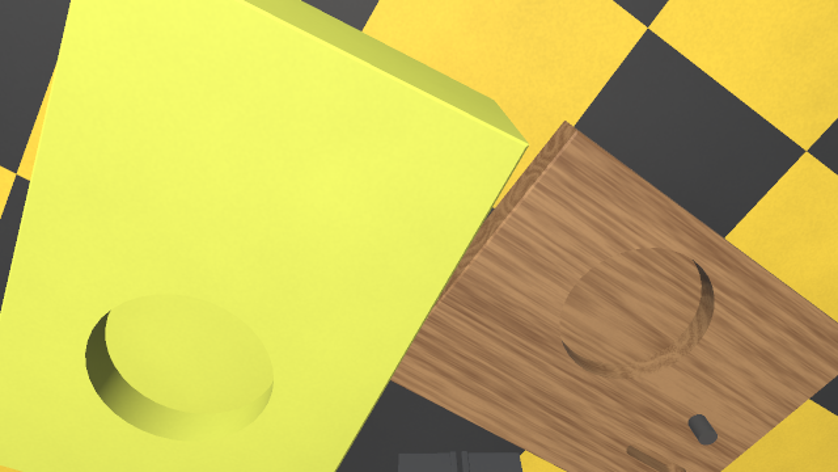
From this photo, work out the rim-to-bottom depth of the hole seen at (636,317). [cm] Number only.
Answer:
0.7
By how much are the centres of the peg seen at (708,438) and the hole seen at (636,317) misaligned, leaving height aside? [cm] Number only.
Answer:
4.2
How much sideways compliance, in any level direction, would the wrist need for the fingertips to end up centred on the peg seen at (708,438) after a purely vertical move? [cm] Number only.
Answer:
7.5
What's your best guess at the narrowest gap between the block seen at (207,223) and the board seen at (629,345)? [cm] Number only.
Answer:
0.6
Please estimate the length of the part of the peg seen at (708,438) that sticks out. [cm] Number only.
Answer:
0.6
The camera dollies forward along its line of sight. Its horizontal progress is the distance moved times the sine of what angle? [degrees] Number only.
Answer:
25
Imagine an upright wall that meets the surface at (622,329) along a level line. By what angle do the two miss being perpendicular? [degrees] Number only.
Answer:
0
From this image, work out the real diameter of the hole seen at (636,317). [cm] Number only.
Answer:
3.9
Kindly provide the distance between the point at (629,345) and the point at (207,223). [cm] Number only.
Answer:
11.5
